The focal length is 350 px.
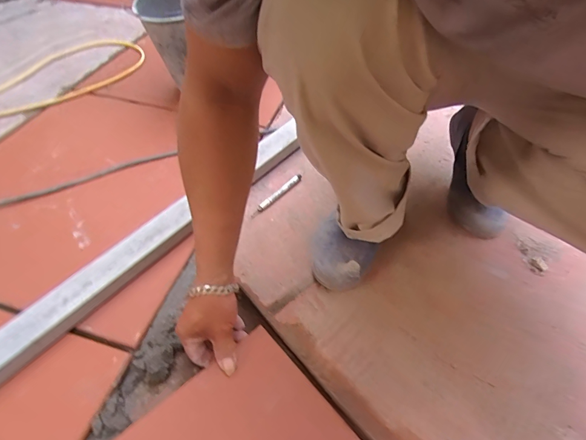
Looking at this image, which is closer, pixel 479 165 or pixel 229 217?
pixel 229 217

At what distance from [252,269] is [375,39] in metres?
0.39

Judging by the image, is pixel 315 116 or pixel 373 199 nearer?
pixel 315 116

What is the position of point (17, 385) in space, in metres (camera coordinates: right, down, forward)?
(-0.327, 0.196, 0.416)

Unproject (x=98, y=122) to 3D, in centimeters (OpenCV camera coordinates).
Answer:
(-49.1, -24.7, 88.8)

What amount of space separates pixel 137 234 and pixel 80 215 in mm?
231

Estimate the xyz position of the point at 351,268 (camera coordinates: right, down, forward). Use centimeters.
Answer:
(8.3, 6.9, 50.1)

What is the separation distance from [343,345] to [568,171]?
0.33 m

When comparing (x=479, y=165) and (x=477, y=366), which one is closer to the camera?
(x=477, y=366)

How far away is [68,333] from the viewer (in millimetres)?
455

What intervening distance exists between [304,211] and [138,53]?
769 millimetres

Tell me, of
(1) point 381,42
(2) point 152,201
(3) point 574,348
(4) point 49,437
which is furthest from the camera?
(2) point 152,201

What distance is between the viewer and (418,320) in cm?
47.4

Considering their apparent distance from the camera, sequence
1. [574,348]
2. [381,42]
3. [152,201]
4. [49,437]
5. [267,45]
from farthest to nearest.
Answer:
1. [152,201]
2. [574,348]
3. [49,437]
4. [267,45]
5. [381,42]

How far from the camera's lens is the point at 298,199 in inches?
24.80

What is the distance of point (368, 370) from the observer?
43.6 cm

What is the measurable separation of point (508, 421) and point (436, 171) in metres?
0.44

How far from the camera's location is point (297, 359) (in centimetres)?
44.9

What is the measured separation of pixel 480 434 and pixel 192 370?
0.35 meters

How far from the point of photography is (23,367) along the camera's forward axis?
42.6 cm

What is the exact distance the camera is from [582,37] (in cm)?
18.8

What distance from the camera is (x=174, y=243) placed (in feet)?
1.79

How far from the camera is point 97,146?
2.959 ft
